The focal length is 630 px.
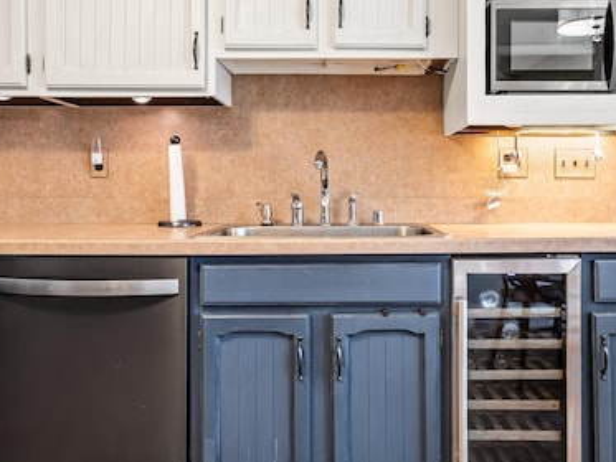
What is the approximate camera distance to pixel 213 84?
7.17ft

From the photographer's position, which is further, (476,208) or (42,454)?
(476,208)

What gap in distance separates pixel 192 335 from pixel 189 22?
1.05 meters

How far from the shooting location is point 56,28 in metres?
2.18

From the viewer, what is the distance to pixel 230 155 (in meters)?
2.53

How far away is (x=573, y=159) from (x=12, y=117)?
7.35 ft

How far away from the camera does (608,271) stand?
6.02 ft

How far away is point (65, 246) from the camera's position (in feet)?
6.21

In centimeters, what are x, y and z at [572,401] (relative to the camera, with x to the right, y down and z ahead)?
(79, 51, 187)

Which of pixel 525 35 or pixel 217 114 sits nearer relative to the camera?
pixel 525 35

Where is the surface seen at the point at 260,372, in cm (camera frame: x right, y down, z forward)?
(-14, 42, 191)

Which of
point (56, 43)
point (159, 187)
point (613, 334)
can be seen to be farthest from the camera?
point (159, 187)

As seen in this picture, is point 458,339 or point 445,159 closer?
point 458,339

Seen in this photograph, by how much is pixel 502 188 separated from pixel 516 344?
2.59 ft

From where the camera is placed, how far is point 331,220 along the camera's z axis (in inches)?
99.0

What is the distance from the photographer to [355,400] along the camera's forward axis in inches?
75.1

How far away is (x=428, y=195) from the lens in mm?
2492

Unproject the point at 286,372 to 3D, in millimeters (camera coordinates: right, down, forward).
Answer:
(-61, 415, 1908)

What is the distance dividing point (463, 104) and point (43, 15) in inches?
57.7

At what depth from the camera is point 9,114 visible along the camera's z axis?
101 inches

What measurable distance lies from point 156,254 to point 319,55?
87 cm

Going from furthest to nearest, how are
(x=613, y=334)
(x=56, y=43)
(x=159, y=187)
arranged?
1. (x=159, y=187)
2. (x=56, y=43)
3. (x=613, y=334)

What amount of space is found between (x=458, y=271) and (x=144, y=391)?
991mm
